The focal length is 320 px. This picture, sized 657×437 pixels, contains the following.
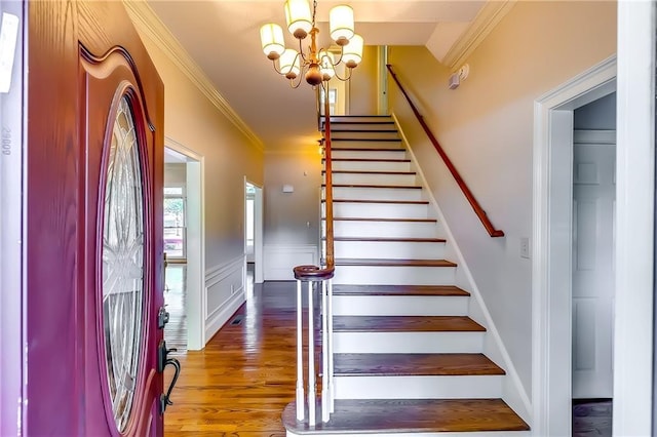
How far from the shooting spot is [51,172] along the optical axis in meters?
0.49

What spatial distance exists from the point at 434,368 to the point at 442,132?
211 cm

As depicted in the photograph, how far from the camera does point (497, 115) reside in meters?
2.08

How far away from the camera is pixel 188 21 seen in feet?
7.08

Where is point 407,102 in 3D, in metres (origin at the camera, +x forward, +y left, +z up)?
(4.34, -1.06, 1.58)

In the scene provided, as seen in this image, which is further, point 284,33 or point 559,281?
point 284,33

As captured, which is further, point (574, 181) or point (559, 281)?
point (574, 181)

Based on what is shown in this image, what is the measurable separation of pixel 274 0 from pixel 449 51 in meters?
1.50

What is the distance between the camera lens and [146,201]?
1.05m

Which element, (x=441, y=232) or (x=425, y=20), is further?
(x=441, y=232)

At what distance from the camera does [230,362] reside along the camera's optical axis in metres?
3.02

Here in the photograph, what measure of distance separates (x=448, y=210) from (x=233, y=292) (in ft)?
10.2

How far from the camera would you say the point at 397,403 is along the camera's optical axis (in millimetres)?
1947

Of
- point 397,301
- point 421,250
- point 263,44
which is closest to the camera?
point 263,44

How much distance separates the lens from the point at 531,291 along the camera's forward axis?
1.74 meters

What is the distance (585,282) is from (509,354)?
86cm

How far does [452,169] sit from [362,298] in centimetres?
129

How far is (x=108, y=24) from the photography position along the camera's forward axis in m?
0.72

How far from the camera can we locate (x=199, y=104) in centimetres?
313

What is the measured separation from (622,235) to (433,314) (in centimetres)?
211

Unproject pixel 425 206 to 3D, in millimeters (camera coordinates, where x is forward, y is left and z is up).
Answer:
(3418, -1034, 126)

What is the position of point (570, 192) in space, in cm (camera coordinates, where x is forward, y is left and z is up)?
(165, -124, 13)

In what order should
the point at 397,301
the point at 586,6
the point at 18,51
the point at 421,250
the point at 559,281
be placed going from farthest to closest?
the point at 421,250 → the point at 397,301 → the point at 559,281 → the point at 586,6 → the point at 18,51
